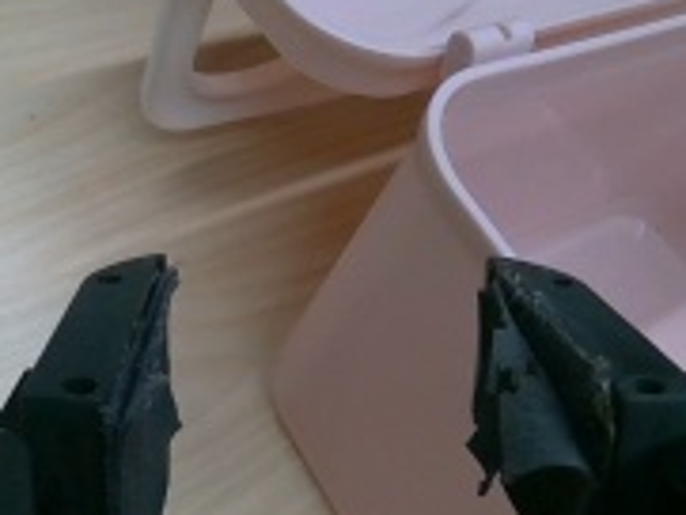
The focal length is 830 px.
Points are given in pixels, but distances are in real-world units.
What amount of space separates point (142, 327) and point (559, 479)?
4.6 centimetres

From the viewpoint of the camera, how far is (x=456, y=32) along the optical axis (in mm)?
186

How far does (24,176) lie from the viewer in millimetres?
275

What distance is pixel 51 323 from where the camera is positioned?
251 mm

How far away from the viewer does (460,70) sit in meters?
0.188

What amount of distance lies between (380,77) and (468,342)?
6.3 centimetres

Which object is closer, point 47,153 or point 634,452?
point 634,452

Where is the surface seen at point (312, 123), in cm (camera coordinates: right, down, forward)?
(-1.3, -5.5, 34.1)

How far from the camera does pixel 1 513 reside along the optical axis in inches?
2.40

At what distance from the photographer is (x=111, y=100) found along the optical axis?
0.308m

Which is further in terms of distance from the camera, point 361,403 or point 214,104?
point 214,104

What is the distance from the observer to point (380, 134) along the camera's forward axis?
1.153ft

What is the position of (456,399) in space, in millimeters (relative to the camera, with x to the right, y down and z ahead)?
(25, 32, 187)

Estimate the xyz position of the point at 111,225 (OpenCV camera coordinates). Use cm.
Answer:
(-8.0, -1.1, 27.8)

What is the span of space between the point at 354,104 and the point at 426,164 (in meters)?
0.193

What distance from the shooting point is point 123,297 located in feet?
0.297

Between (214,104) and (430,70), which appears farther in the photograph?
(214,104)

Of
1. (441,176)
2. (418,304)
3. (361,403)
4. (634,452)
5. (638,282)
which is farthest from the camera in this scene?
(638,282)

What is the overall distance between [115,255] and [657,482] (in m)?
0.221

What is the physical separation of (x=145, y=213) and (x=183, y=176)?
24 millimetres

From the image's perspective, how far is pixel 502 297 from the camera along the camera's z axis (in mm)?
108

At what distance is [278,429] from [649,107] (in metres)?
0.157

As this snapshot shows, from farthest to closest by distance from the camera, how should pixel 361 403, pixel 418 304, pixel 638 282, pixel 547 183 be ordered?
pixel 638 282 → pixel 547 183 → pixel 361 403 → pixel 418 304
